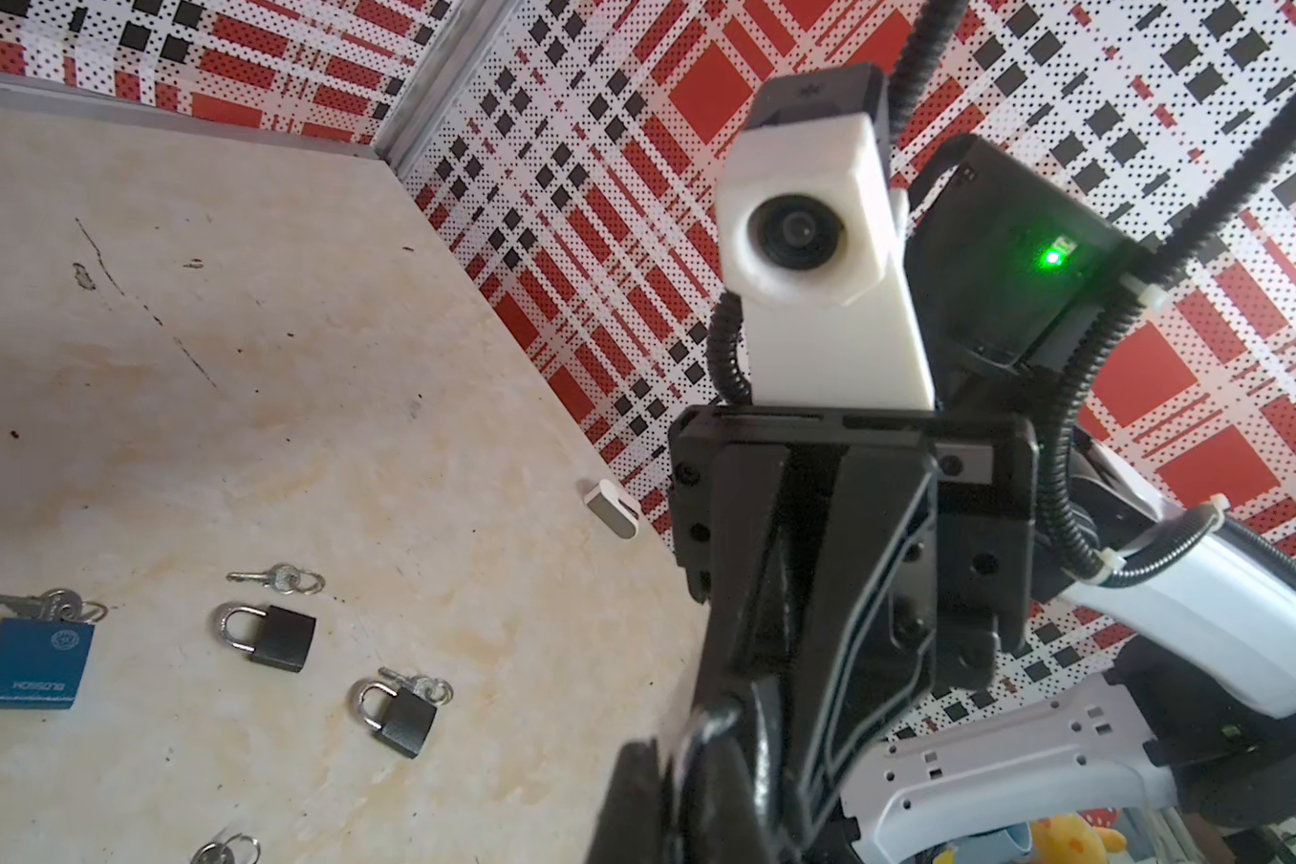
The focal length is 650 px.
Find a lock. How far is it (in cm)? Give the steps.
Location: (404, 727)
Edges: (352, 692), (427, 733)
Apparent span = √((427 − 352)² + (733 − 692)²) = 85 px
Physical span ≈ 5.3 cm
Distance from the camera = focal length × physical span ÷ apparent span = 650 × 5.3 ÷ 85 = 40.5 cm
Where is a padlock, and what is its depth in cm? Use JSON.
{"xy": [34, 656], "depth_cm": 30.0}
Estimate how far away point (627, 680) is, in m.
0.582
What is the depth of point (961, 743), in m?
0.427
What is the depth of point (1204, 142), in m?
0.552
